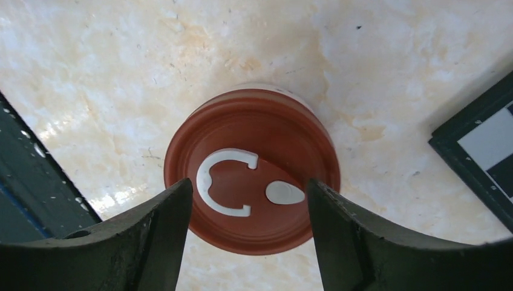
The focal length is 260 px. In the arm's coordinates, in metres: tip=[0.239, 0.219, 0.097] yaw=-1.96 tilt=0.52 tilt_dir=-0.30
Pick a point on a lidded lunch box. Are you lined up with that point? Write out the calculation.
Lidded lunch box: at (254, 134)
Spot straight below the gripper: (251, 172)
Error right in the picture ≈ 0.002 m
Error up in the picture ≈ 0.024 m
Picture right, in the arm's axes = (cos(yaw), sin(yaw)) = (cos(-1.96), sin(-1.96)) = (-0.379, -0.925)
Picture up, in the arm's axes = (-sin(yaw), cos(yaw)) = (0.925, -0.379)
Move = error right × picture right + error up × picture up = 0.002 × (-0.379, -0.925) + 0.024 × (0.925, -0.379) = (0.021, -0.011) m
Target = tip + move = (0.239, 0.219) + (0.021, -0.011) = (0.260, 0.208) m
Distance to move = √(0.021² + (-0.011)²) = 0.024 m
Lined up (within 0.02 m)? 0.024 ≥ 0.02, so no
